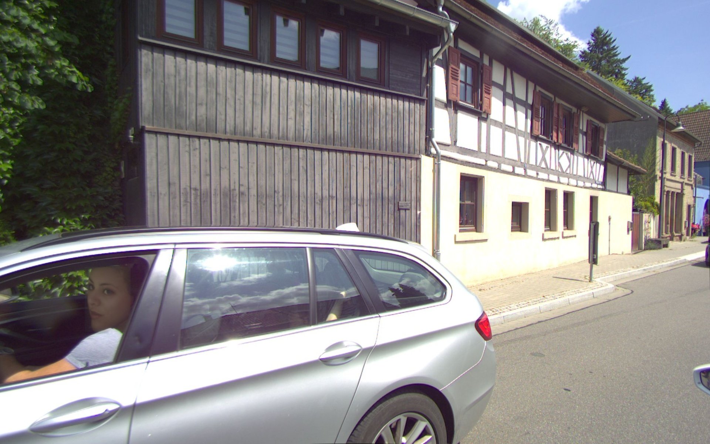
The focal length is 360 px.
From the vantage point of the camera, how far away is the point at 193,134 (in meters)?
4.81

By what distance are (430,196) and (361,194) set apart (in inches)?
61.7

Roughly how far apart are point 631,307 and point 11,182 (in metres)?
10.2

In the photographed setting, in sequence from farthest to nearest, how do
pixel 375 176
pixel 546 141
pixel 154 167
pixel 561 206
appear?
1. pixel 561 206
2. pixel 546 141
3. pixel 375 176
4. pixel 154 167

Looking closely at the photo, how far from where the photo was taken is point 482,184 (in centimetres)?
816

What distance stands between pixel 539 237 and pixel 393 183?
19.3 ft

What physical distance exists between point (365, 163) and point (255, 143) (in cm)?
187

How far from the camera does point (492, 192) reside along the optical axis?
8.43m

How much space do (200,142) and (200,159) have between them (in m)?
0.21

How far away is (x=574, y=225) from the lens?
40.6 ft

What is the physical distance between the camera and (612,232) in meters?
15.7

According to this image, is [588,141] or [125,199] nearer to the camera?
[125,199]

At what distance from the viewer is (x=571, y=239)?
479 inches

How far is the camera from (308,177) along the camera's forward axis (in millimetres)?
5633

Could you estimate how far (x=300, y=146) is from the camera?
552 centimetres

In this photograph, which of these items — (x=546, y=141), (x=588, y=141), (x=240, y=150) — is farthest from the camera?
(x=588, y=141)

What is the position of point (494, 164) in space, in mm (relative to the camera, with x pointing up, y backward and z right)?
(1404, -8817, 3321)

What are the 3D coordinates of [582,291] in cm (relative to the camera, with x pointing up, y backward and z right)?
(-134, -762, 470)

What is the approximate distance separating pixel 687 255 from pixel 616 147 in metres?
7.91

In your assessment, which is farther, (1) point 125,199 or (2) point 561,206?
(2) point 561,206

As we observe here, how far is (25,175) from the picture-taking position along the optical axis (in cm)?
544

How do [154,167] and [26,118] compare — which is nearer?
[154,167]

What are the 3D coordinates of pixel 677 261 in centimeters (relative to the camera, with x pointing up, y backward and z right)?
(-129, -1323, 1161)
